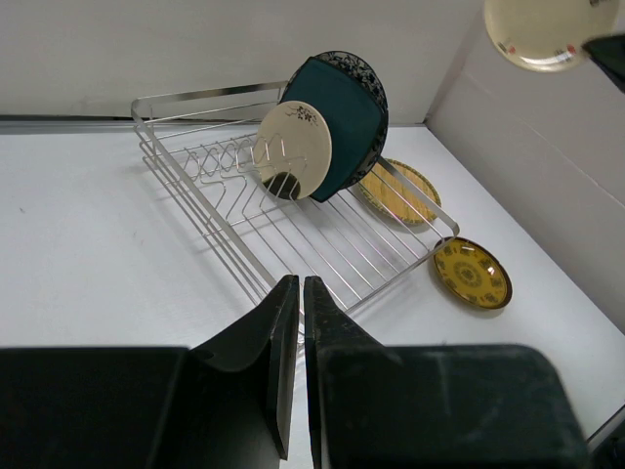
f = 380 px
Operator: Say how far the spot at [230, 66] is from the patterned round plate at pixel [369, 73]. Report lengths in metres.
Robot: about 0.263 m
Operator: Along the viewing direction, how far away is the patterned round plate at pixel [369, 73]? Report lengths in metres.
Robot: about 0.546 m
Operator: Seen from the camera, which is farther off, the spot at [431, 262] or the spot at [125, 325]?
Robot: the spot at [431, 262]
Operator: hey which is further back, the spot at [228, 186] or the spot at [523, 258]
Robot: the spot at [523, 258]
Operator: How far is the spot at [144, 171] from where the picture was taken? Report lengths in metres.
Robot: about 0.570 m
